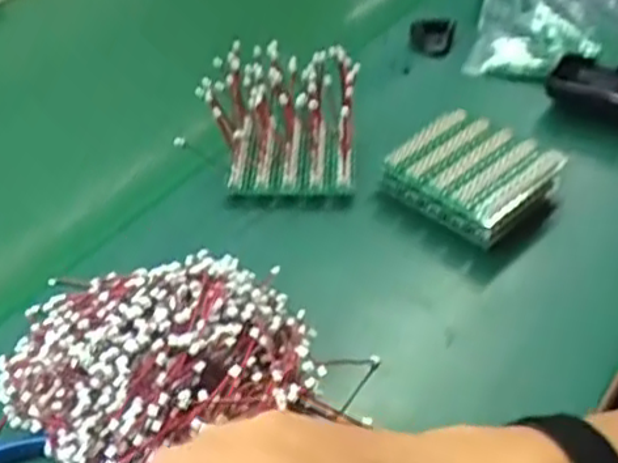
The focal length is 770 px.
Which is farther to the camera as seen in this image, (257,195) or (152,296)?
(257,195)

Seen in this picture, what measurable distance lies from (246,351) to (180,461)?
11.3 cm

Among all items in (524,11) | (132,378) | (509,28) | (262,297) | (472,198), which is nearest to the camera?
(132,378)

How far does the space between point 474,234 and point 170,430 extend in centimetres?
22.5

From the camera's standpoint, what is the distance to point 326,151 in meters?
0.536

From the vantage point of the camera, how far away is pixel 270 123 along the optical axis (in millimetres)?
522

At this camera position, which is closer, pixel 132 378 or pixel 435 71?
pixel 132 378

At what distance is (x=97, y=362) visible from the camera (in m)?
0.354

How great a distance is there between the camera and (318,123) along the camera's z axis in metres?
0.520

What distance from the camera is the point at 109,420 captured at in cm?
35.3

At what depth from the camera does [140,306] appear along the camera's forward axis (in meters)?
0.373

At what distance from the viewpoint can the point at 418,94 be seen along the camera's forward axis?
0.749 m

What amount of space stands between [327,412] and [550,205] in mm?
222

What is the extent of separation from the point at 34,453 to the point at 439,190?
0.277 meters

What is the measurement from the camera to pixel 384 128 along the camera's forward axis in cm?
85.3

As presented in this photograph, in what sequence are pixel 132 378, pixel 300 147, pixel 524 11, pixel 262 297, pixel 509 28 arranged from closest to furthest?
pixel 132 378, pixel 262 297, pixel 300 147, pixel 524 11, pixel 509 28

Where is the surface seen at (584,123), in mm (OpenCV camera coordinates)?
(221, -87, 631)

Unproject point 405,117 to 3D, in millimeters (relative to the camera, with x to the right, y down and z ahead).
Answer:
(100, -120, 809)

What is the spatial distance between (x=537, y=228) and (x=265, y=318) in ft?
0.694

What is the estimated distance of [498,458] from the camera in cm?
29.0

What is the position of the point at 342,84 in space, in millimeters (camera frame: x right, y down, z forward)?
(23, -100, 525)

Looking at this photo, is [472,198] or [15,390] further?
[472,198]

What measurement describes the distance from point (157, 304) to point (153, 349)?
0.101ft
